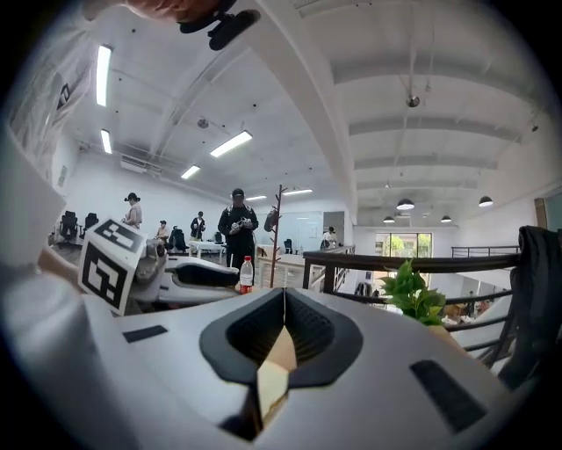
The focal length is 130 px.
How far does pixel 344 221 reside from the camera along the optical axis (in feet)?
17.128

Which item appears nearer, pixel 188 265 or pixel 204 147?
pixel 188 265

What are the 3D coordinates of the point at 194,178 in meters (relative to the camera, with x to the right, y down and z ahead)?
(-4.211, -2.121, 5.437)

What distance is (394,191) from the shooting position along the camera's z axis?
473.5cm

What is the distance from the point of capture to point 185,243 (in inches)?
208.77

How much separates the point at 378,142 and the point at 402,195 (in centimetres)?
358.5

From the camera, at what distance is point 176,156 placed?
389.8 centimetres

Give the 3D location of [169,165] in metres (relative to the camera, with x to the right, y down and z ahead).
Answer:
(-4.598, -2.349, 4.162)

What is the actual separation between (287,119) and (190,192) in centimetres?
539.3

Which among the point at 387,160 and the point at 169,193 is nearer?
the point at 387,160

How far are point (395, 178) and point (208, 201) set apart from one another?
843.7 cm

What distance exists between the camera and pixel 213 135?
10.212 feet

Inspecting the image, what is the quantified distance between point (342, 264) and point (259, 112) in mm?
3321

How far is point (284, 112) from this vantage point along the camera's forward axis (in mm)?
2400

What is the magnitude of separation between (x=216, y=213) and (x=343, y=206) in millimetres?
6210

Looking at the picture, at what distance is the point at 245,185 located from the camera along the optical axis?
266.56 inches

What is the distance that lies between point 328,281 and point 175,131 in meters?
4.810

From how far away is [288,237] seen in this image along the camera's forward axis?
5905 mm

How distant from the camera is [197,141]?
323.0cm

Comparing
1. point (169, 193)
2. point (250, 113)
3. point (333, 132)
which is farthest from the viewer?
point (169, 193)

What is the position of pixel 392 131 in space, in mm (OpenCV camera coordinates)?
(2656, -2242, 2287)

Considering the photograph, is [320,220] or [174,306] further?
[320,220]

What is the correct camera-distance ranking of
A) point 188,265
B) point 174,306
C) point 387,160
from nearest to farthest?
point 174,306 → point 188,265 → point 387,160
